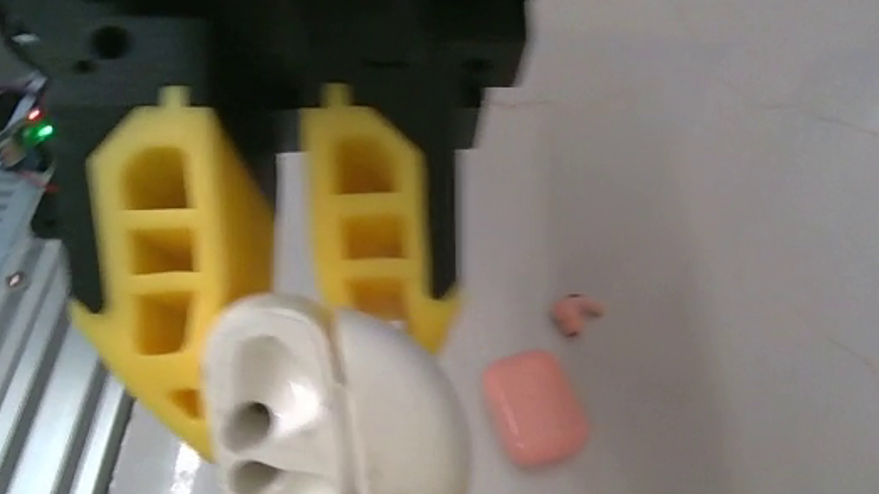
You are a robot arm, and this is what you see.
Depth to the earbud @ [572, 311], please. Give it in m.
~0.374 meters
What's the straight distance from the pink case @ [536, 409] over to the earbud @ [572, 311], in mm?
~69 millimeters
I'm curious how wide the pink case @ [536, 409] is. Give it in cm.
~4.5 centimeters
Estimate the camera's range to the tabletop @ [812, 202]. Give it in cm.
~45.0 centimeters
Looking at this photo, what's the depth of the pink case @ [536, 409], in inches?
~13.1 inches
